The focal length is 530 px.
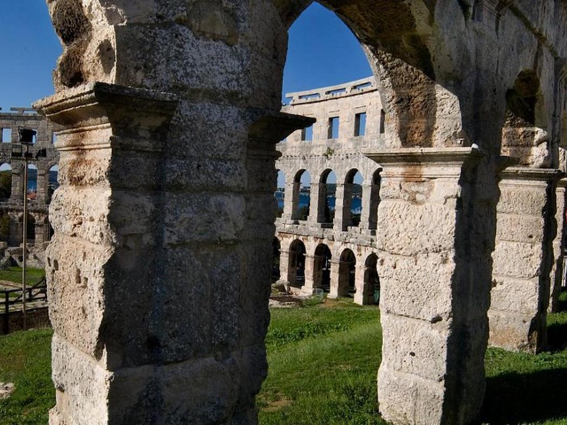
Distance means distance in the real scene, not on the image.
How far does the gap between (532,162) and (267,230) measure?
5.83 metres

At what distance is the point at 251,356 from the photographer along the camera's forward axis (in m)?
3.22

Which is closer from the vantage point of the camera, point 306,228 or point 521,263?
point 521,263

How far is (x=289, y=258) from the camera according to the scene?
2773 centimetres

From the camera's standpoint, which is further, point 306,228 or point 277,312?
point 306,228

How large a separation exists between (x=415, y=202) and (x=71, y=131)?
3432 millimetres

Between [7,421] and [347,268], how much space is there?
19.7 meters

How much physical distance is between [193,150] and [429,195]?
3006 millimetres

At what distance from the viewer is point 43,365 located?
8.98 meters

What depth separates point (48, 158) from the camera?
34.6 m

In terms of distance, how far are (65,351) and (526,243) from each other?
6897 millimetres

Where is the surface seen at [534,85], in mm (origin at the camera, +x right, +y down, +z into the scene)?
(3389, -1713, 7201)

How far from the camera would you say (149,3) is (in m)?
2.63

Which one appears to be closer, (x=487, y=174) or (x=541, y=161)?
(x=487, y=174)

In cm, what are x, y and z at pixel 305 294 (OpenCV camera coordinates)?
(108, 407, 2619)

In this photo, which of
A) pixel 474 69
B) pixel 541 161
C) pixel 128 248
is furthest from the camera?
pixel 541 161

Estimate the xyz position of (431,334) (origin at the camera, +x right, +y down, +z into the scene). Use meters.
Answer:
(1.42, 1.18, 5.11)

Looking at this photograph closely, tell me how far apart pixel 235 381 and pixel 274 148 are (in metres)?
1.42

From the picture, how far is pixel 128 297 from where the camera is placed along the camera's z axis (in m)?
2.65

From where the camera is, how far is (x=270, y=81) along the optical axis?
316cm

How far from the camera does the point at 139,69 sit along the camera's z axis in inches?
103

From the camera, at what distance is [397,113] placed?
5.29 m

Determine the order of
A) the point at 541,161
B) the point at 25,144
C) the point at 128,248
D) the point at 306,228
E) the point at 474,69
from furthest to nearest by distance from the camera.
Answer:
the point at 306,228, the point at 25,144, the point at 541,161, the point at 474,69, the point at 128,248
